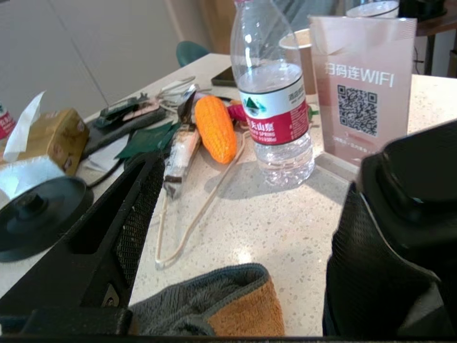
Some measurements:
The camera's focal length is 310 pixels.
[request] Not the length, the width: how wide is the orange toy corn? Roughly is fine.
[reply] roughly 47 millimeters
[request] Identify whichever of the folded cloth and the orange toy corn lies farther from the camera.
[reply] the orange toy corn
[request] If I'm looking through this camera, how far away is the WiFi sign? Roughly is fine.
[reply] roughly 269 millimeters
[request] So how far is the WiFi sign from the folded cloth? Roughly is fine.
[reply] roughly 214 millimeters
